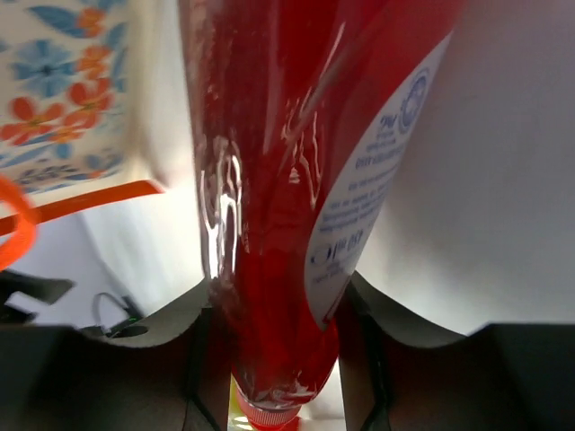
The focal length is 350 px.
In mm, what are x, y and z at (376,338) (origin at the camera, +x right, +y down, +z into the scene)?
(17, 24, 71)

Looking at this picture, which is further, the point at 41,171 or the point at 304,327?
the point at 41,171

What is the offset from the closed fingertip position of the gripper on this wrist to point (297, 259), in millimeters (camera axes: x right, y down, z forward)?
(3, -11, -72)

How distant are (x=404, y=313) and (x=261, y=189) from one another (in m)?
0.05

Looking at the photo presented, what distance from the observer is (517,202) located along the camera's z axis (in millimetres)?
113

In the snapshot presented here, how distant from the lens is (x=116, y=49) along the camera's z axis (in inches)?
8.87

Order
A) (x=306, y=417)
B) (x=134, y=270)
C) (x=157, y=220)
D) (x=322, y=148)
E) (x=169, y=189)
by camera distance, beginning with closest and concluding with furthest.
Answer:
1. (x=322, y=148)
2. (x=306, y=417)
3. (x=169, y=189)
4. (x=157, y=220)
5. (x=134, y=270)

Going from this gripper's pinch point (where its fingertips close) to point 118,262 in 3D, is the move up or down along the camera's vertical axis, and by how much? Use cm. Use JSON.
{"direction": "down", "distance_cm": 8.2}

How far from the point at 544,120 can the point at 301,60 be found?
7.9cm

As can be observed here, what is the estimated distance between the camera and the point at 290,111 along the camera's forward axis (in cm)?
6.6

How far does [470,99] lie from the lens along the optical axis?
0.368 feet

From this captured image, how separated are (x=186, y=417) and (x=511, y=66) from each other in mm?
124

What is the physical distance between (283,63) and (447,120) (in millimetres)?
79

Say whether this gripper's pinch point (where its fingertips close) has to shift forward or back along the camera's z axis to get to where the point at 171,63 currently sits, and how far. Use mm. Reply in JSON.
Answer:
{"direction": "forward", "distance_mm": 94}

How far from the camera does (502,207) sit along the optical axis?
0.12 metres

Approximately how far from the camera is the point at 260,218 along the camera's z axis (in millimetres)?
73

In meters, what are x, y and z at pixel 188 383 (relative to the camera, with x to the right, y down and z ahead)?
(-0.020, 0.032, 0.067)

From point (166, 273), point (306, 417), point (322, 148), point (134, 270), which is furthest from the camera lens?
point (134, 270)

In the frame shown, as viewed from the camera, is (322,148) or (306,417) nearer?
(322,148)

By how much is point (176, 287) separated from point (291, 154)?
0.46 metres

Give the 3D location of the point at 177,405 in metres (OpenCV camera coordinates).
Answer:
(-0.021, 0.034, 0.064)

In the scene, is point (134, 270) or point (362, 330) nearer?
point (362, 330)

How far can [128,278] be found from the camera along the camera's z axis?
794 millimetres

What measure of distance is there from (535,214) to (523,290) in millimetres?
29

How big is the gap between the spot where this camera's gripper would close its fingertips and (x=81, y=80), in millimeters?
187

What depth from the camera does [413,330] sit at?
7.2cm

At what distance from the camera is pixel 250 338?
0.09 metres
